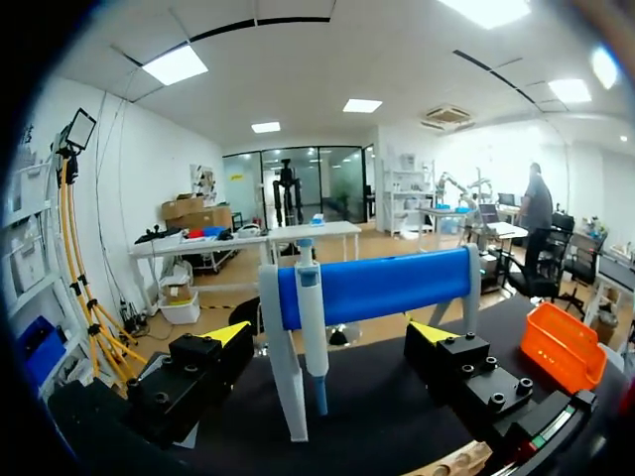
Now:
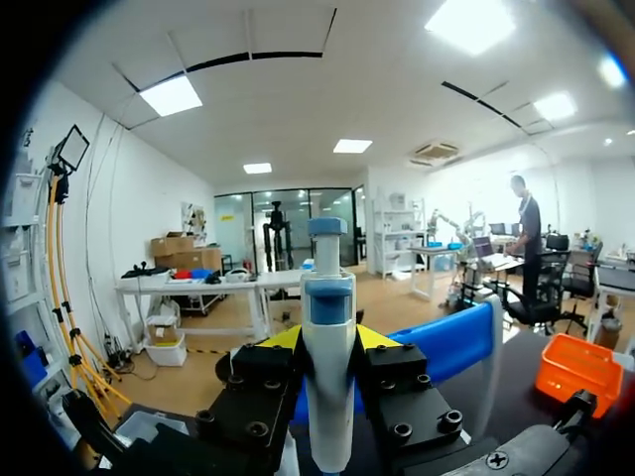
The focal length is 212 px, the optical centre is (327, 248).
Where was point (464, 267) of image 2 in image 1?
[469, 231]
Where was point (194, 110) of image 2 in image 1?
[200, 76]
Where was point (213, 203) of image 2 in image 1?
[222, 163]
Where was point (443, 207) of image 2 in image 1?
[452, 171]
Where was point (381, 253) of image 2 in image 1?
[390, 211]
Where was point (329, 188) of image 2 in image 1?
[339, 146]
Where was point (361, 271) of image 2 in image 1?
[370, 228]
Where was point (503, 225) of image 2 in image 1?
[513, 196]
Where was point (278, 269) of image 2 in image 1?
[288, 224]
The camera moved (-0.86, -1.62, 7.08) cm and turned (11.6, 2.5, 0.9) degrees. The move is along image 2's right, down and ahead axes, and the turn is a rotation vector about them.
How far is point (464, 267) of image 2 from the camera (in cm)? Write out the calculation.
Match in image 1: (469, 231)
Lens distortion: too large to triangulate
Depth by eye: about 169.0 cm
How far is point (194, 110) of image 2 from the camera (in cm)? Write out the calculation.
Match in image 1: (200, 76)
Lens distortion: too large to triangulate
Depth by eye: about 168.5 cm
